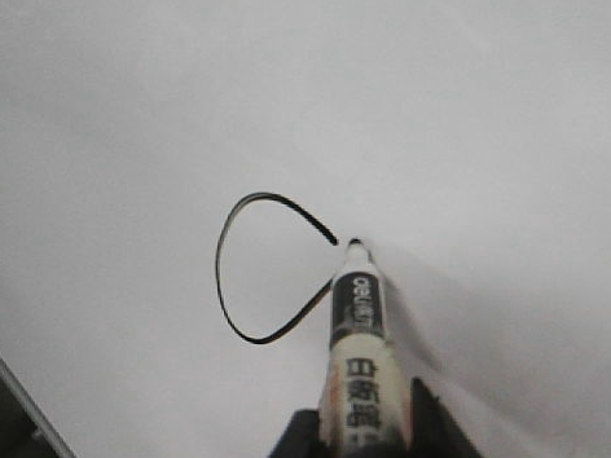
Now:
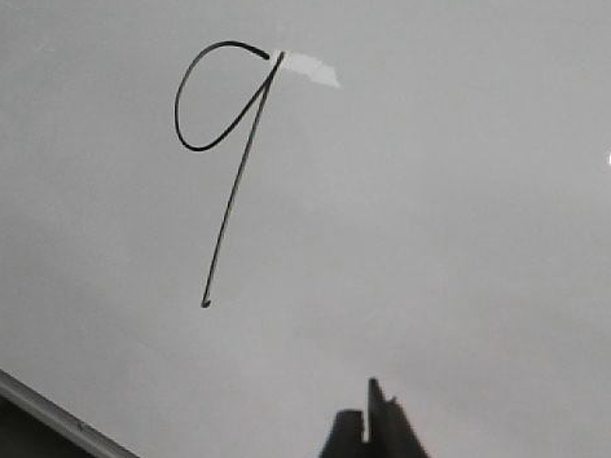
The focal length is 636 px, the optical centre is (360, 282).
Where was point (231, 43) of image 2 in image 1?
[276, 198]
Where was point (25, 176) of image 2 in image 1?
[74, 284]
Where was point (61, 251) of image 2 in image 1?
[118, 384]
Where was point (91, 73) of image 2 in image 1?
[119, 181]
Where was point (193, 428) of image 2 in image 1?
out of view
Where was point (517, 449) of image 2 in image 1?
out of view
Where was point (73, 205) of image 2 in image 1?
[122, 338]
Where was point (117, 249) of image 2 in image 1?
[169, 411]
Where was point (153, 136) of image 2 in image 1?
[194, 293]
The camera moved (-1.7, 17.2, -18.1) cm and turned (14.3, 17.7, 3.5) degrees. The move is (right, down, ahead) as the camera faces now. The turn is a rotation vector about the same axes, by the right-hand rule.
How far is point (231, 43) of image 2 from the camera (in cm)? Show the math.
Same point in image 1: (276, 198)
Lens distortion: small
Corrected for the turn = (276, 198) rotated by (-14.3, -17.7, -3.5) degrees = (59, 371)
Shift in y = 371 - 43 = 328 px
Pixels from centre = 371 - 282 = 89 px
Depth = (focal length * move down - pixels from centre * move ahead) / shift = (636 * 17.2 - 89 * (-18.1)) / 328 = (10939.2 - (-1610.9)) / 328 = 12550.1 / 328 = 38.3 cm
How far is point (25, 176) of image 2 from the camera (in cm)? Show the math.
Same point in image 1: (74, 284)
Lens distortion: small
Corrected for the turn = (74, 284) rotated by (-14.3, -17.7, -3.5) degrees = (-225, 497)
Shift in y = 497 - 176 = 321 px
Pixels from centre = 497 - 282 = 215 px
Depth = (focal length * move down - pixels from centre * move ahead) / shift = (636 * 17.2 - 215 * (-18.1)) / 321 = (10939.2 - (-3891.5)) / 321 = 14830.7 / 321 = 46.2 cm
